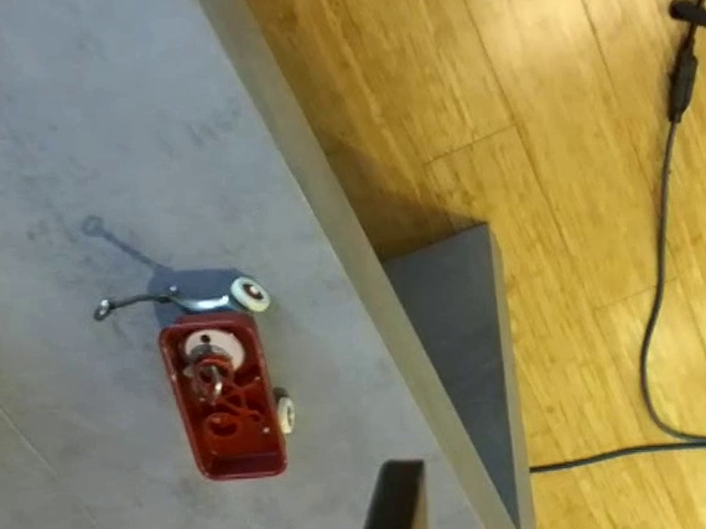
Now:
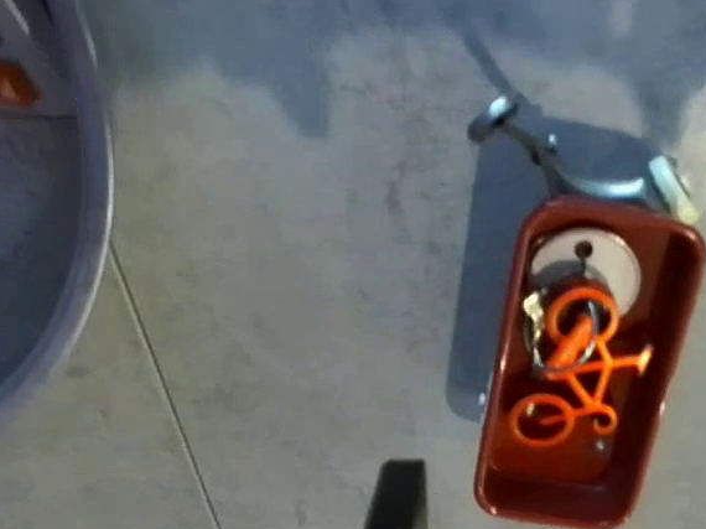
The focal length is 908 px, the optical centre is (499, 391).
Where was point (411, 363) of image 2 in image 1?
[162, 408]
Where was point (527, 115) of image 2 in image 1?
[163, 276]
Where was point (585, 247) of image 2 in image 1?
[205, 337]
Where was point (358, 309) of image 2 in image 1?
[122, 386]
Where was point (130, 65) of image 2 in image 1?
out of view
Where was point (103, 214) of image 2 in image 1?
out of view
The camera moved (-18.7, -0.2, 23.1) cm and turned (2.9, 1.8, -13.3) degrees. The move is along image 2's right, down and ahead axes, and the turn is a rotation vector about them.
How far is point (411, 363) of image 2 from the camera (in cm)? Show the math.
Same point in image 1: (162, 408)
Lens distortion: small
Corrected for the turn = (162, 408) rotated by (-2.9, -1.8, 13.3) degrees = (129, 372)
Parallax in x = 129 − 411 = -282 px
Pixels from centre = 129 − 499 = -370 px
Depth = (focal length × move right − pixels from centre × move ahead) / parallax = (908 × (-18.7) − (-370) × 23.1) / (-282) = (-16979.6 − (-8547)) / (-282) = -8432.6 / (-282) = 29.9 cm
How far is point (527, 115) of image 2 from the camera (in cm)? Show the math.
Same point in image 1: (163, 276)
Lens distortion: small
Corrected for the turn = (163, 276) rotated by (-2.9, -1.8, 13.3) degrees = (164, 243)
Parallax in x = 164 − 527 = -363 px
Pixels from centre = 164 − 499 = -335 px
Depth = (focal length × move right − pixels from centre × move ahead) / parallax = (908 × (-18.7) − (-335) × 23.1) / (-363) = (-16979.6 − (-7738.5)) / (-363) = -9241.1 / (-363) = 25.5 cm
